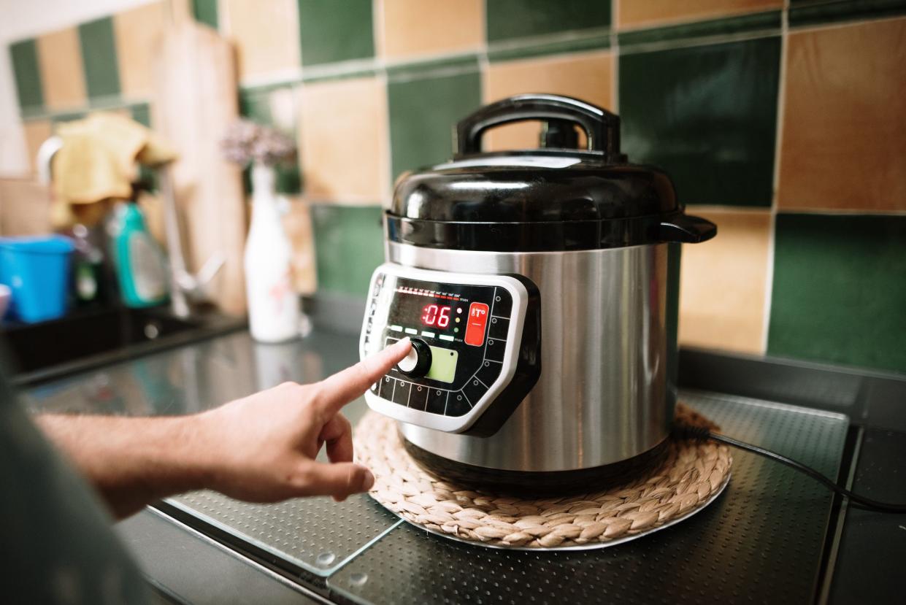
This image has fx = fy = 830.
[request] What depth does the camera see point <645, 474> at? (in m)
[reply] Point <645, 474> is at a depth of 0.776 m.
[request] What's the range from the camera to the multicooker lid at <541, 189>? (in m)
[reply] From where the picture was taken, the multicooker lid at <541, 189> is about 0.685 m away.
[request] I need the depth offset of the yellow cloth at <100, 165> relative to the woven straw placemat at <545, 515>, please. (in m)
[reply] How much farther the yellow cloth at <100, 165> is than the woven straw placemat at <545, 515> from the camera: 0.633 m.
[request] Can you tell how far the white ceramic bottle at <268, 264> is from the camera? (in m)
[reply] The camera depth at the white ceramic bottle at <268, 264> is 1.273 m.
[request] Check if point <725, 390> is closer to camera than point <421, 236>. Answer yes or no.
[reply] no
